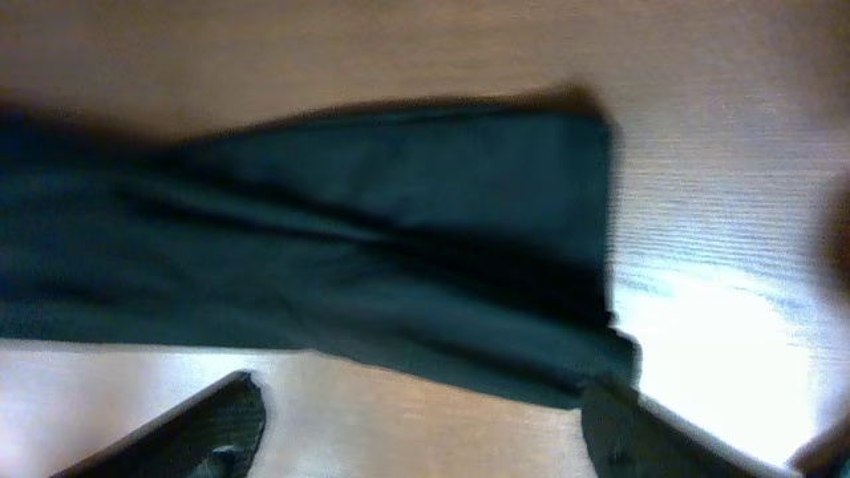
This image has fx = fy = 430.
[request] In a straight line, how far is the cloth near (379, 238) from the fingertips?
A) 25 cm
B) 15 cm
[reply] B)
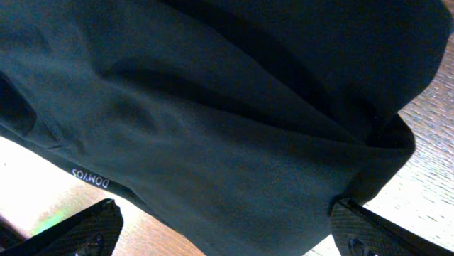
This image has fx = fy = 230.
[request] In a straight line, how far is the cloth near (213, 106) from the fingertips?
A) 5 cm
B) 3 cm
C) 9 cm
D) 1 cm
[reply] A)
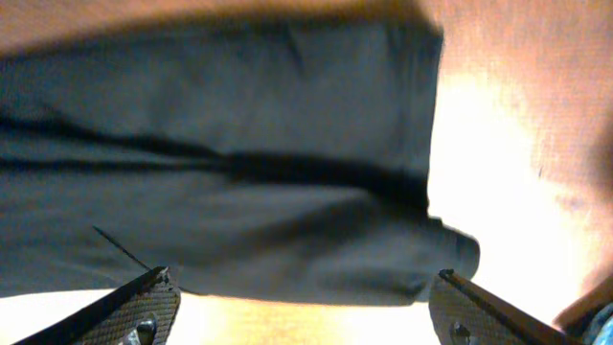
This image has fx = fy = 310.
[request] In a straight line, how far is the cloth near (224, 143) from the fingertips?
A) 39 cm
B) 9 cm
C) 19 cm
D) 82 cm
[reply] B)
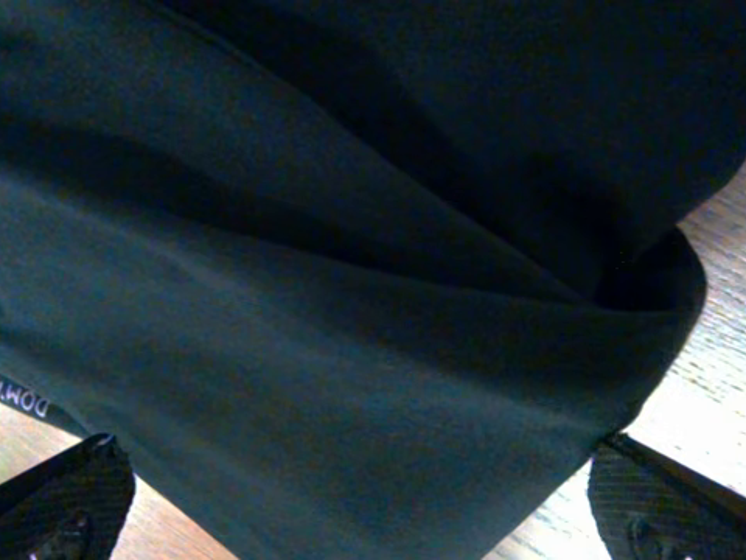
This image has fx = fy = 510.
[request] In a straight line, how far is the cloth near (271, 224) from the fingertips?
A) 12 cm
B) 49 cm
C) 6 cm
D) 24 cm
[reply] C)
